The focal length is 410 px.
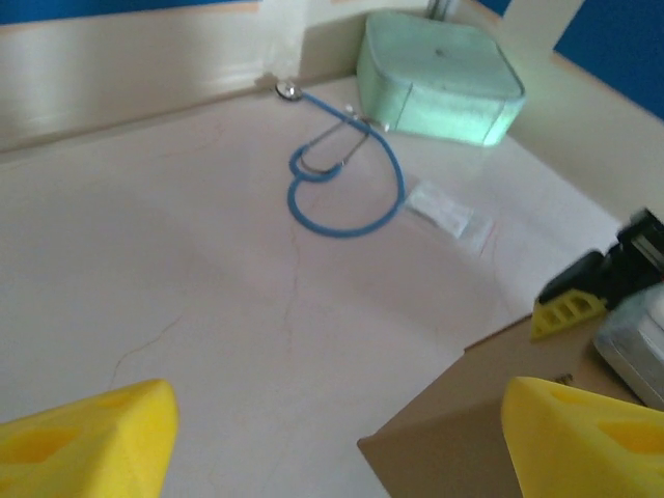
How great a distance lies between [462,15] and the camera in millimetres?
785

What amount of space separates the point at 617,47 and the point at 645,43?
3.5 cm

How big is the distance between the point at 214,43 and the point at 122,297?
0.39 meters

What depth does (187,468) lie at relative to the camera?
1.067 ft

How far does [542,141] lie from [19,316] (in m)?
0.82

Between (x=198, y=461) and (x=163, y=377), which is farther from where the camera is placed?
(x=163, y=377)

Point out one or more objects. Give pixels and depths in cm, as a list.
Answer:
- green case (441, 78): 62.4 cm

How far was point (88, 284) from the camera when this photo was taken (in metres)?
0.40

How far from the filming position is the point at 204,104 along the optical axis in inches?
24.83

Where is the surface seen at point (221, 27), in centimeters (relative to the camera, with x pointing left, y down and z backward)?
(15.6, -31.0, -56.7)

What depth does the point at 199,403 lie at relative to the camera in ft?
1.17

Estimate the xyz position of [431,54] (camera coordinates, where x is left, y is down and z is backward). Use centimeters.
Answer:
(-16.2, -32.0, -66.8)

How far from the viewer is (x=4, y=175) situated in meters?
0.46

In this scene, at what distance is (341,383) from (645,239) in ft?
0.91

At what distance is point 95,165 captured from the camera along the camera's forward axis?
494 millimetres

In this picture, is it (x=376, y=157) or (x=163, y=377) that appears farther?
(x=376, y=157)

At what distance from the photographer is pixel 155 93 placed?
0.57 metres

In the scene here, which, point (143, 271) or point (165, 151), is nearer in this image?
point (143, 271)
